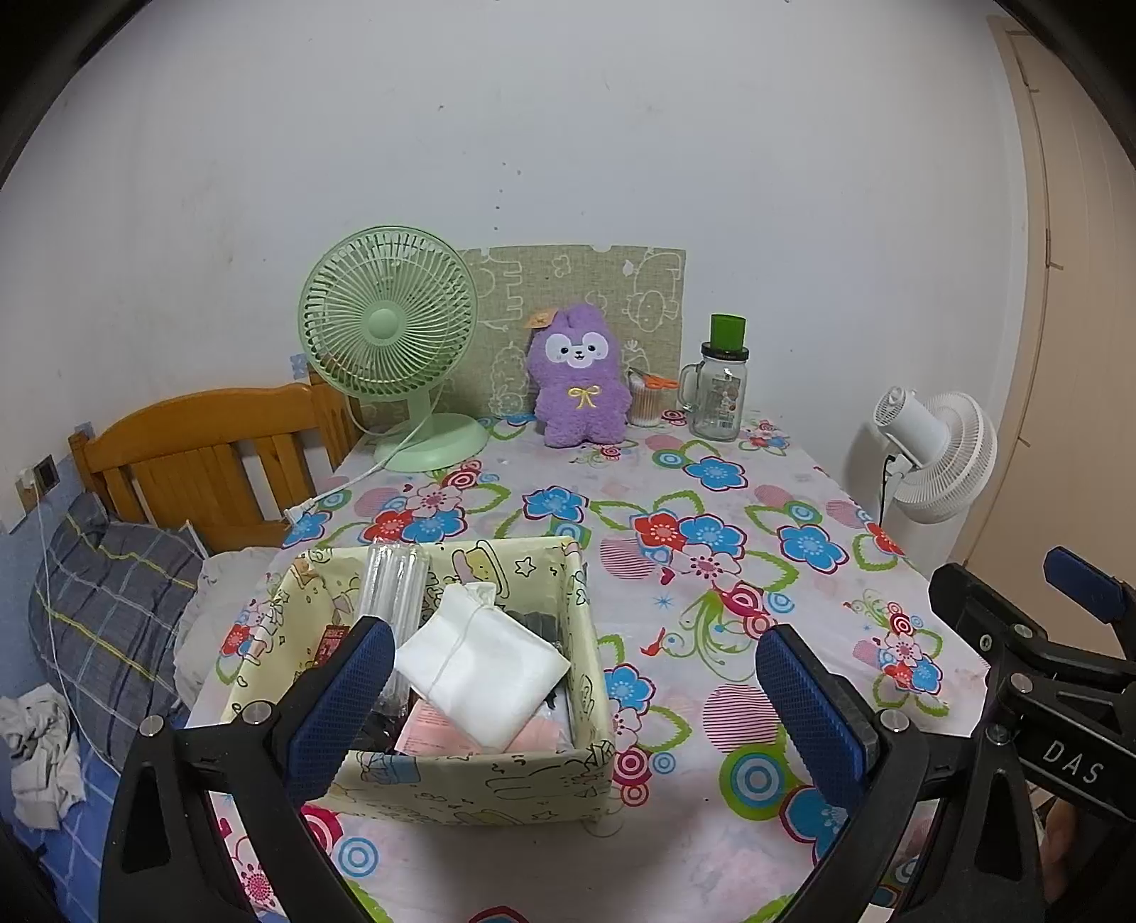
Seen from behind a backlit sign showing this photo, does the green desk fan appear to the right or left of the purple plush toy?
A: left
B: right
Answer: B
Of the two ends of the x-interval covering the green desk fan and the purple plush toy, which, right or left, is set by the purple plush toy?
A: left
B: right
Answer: B
